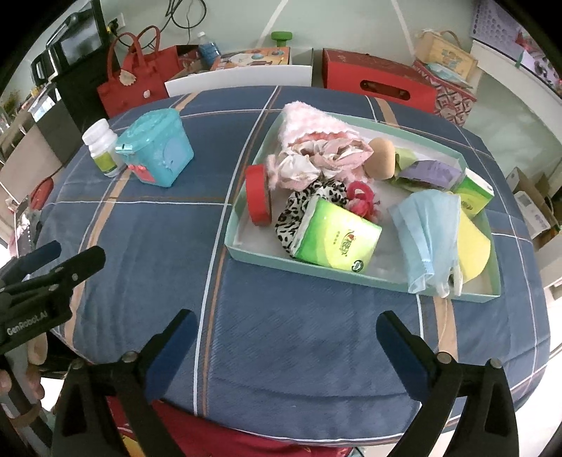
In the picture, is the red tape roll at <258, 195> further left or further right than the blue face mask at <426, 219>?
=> left
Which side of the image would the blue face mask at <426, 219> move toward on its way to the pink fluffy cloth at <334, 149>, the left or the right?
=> left
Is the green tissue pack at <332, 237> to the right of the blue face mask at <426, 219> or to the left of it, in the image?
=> left
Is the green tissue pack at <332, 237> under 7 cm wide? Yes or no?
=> Yes.
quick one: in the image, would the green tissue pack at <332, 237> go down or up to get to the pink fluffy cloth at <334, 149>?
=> up
